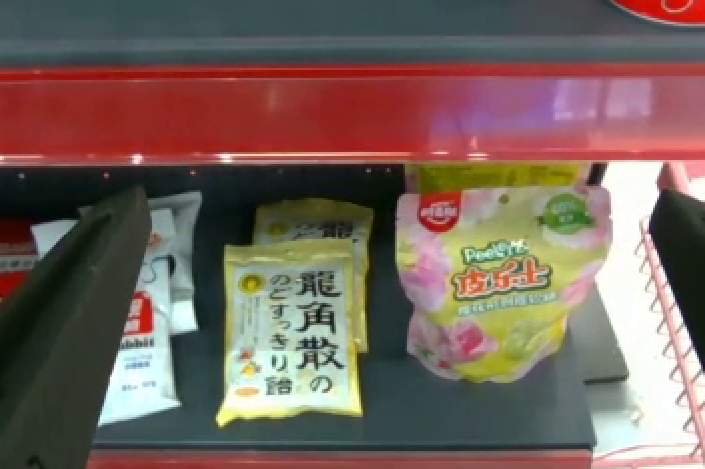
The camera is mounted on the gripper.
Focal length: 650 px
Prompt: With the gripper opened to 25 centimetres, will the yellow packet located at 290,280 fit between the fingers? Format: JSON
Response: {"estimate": true}

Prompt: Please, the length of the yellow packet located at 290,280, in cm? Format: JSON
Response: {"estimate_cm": 17.7}

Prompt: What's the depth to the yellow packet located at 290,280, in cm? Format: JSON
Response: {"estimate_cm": 67.1}

